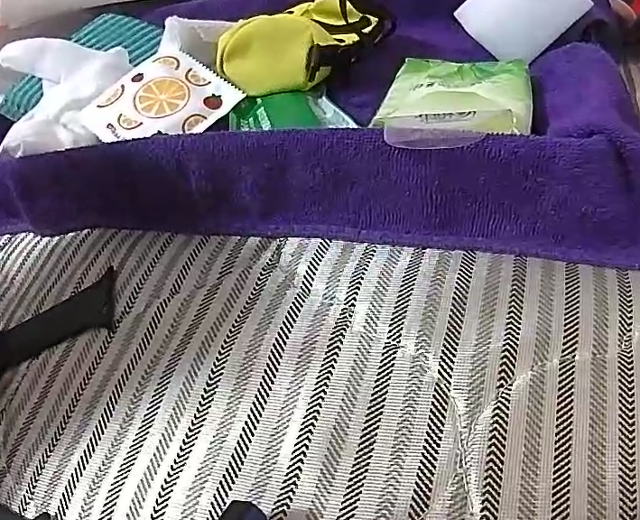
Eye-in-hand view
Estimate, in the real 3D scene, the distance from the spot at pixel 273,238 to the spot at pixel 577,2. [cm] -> approx 16.2 cm
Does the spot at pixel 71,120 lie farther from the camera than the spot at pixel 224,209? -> Yes.
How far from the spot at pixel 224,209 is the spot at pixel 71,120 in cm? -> Around 12.2 cm, point to point.
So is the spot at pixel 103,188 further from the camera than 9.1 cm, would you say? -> Yes.
